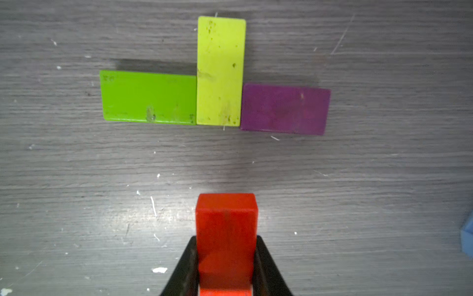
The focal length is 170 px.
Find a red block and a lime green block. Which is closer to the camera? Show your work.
Red block: pixel (225, 212), depth ≈ 7.1 cm
Lime green block: pixel (140, 97), depth ≈ 10.3 cm
Depths: 7.1 < 10.3
Closer to the camera: red block
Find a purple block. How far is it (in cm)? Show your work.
Position in the image: (281, 109)
Endpoints: (241, 106), (327, 112)
Size in pixels = √((327 - 241)² + (112 - 106)²) = 86 px
Real size ≈ 5.6 cm
Depth = focal length · real size / size in pixels = 170 · 5.6 / 86 = 11.1 cm
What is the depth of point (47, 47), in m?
0.107
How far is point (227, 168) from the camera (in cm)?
12.6
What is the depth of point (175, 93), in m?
0.103
